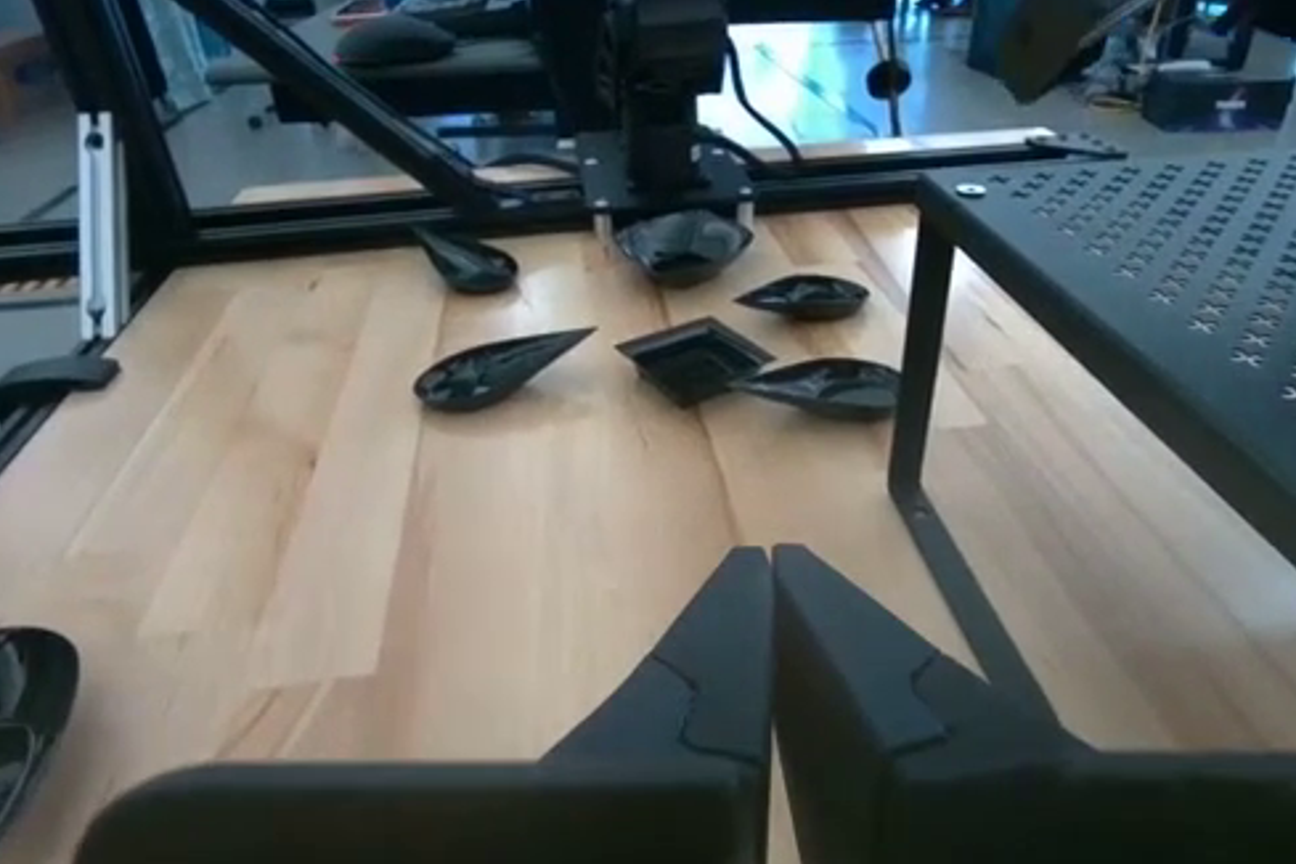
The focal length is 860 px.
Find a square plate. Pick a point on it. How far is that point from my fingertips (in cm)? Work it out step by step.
Where the fingertips would meet: at (774, 583), depth ≈ 10.9 cm
Square plate: at (701, 353), depth ≈ 45.8 cm
Forward = object depth - fingertip depth = 45.8 - 10.9 = 34.9 cm
Right of the fingertips ≈ -0.5 cm
Down from the fingertips ≈ -6.3 cm
Total distance = √(forward² + right² + down²) = √(34.9² + (-0.5)² + (-6.3)²) = 35.5 cm
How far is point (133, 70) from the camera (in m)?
0.55
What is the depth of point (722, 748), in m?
0.06
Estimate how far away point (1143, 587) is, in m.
0.32
